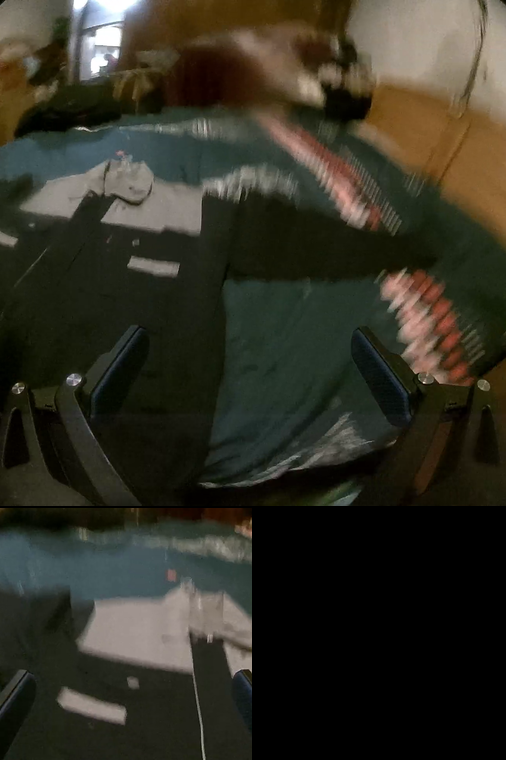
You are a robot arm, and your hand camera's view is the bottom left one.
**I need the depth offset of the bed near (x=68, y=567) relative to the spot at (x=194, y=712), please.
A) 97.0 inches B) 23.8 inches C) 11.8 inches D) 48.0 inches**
C)

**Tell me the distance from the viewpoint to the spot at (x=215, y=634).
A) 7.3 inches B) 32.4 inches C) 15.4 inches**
C)

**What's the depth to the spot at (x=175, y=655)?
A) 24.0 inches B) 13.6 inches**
B)

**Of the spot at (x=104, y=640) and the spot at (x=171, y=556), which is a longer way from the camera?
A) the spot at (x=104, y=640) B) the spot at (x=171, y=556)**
B)

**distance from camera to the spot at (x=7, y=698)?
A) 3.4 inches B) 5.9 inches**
A)

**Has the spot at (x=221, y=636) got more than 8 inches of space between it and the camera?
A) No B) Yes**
B)

